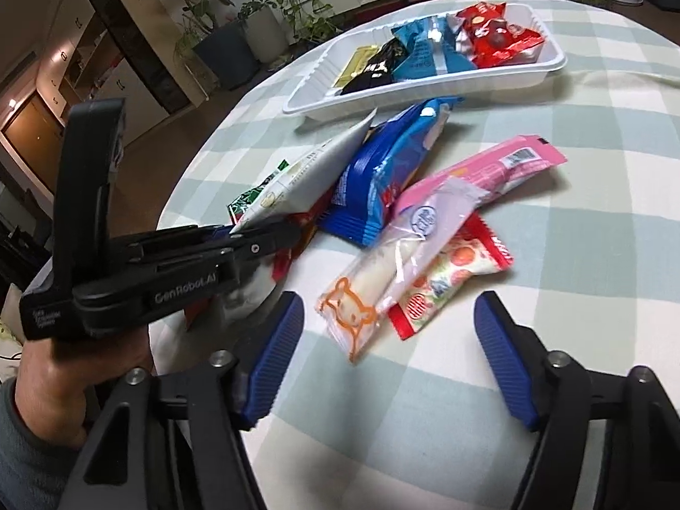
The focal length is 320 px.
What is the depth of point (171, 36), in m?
2.139
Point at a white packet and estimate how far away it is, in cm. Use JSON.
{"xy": [358, 298], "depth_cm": 16.0}
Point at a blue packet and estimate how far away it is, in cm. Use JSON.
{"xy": [381, 169], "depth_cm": 19.6}
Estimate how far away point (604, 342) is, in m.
0.116
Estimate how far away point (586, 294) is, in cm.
13.5
